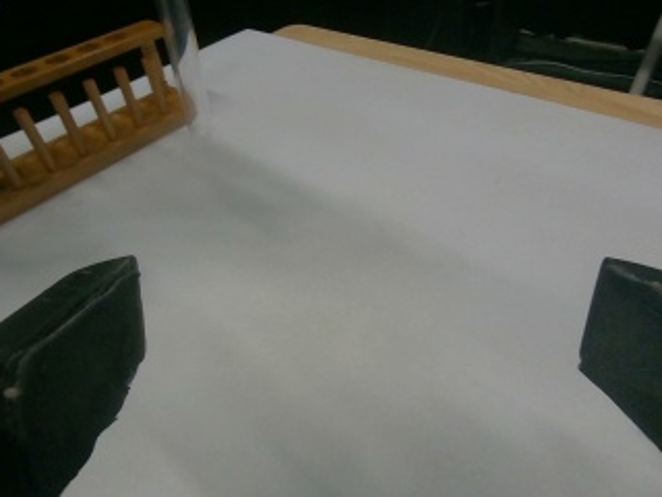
Question: need distance the point at <114, 166> to the point at <383, 96>
(in cm)
Answer: It's about 27.7 cm.

Question: Estimate how far the point at <520, 290> lies from the point at <79, 174> in the physical scene. (in cm)
Answer: Close to 37.2 cm.

Question: The point at <520, 290> is how far from the camera (cm)?
Answer: The camera is 28.0 cm from the point at <520, 290>.

Question: Which one is less deep in the scene, the point at <114, 166> or the point at <168, 425>?
Answer: The point at <168, 425>, by the look of it.

Question: Estimate the real-world distance between the point at <168, 425> and the point at <92, 195>. (in cm)
Answer: The distance is about 23.9 cm.

Question: Which is nearest the camera out of the point at <383, 96> and the point at <92, 195>?
Answer: The point at <92, 195>, I think.

Question: Which one is deeper in the image, the point at <137, 464> or the point at <79, 174>?
Answer: The point at <79, 174> is farther.

